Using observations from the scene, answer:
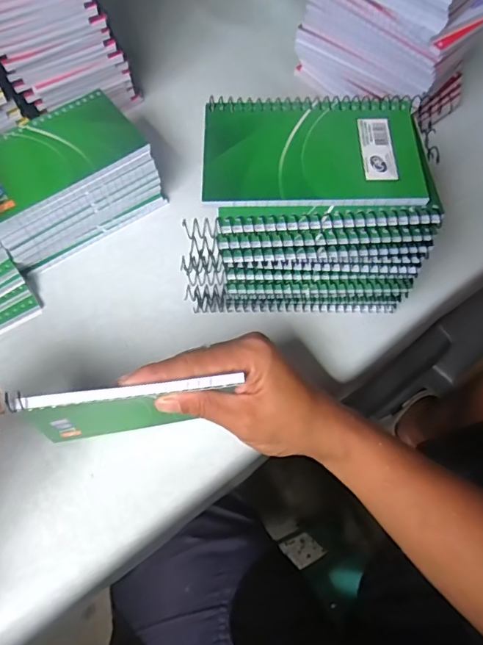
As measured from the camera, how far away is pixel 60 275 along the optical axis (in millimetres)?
391

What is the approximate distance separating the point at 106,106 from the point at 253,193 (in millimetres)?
191

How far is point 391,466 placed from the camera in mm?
294

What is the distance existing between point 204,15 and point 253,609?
600 mm

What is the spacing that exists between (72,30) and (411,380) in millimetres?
750

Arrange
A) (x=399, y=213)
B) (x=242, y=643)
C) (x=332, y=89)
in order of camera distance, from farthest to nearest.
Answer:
(x=332, y=89), (x=242, y=643), (x=399, y=213)

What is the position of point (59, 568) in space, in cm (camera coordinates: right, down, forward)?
(-11.4, 15.4, 30.5)

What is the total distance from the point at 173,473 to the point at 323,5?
395 millimetres

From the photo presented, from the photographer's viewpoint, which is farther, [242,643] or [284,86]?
[284,86]

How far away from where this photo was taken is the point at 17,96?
0.396 metres

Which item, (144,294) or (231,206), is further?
(144,294)

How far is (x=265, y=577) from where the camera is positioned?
1.495 feet

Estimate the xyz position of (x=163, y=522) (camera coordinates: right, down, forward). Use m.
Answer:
(-0.051, 0.131, 0.319)

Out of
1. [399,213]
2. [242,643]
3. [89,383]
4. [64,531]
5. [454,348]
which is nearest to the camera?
[399,213]

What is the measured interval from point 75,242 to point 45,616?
265 millimetres

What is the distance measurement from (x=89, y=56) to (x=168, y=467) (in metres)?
0.333

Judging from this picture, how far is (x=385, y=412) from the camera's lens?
955 mm

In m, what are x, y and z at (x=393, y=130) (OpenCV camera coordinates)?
(0.095, -0.120, 0.305)

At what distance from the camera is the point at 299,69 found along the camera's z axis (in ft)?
1.584

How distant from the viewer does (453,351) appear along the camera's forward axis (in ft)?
2.707

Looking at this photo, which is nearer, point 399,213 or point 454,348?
point 399,213

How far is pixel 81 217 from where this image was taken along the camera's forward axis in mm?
382

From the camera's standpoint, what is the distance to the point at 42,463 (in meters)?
0.329
